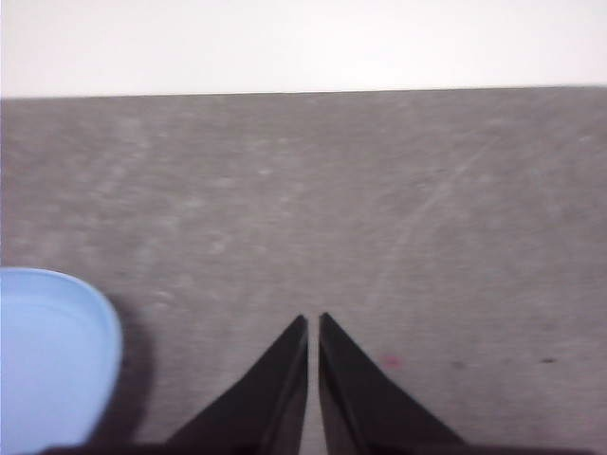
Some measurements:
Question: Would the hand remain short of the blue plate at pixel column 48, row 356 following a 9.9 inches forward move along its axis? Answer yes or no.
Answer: No.

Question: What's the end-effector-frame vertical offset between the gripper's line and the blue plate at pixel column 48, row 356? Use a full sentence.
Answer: Viewed through the wrist-mounted camera, the blue plate at pixel column 48, row 356 is displaced vertically from the gripper's boresight by 3.7 inches down.

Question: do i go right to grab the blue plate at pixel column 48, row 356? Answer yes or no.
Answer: No.

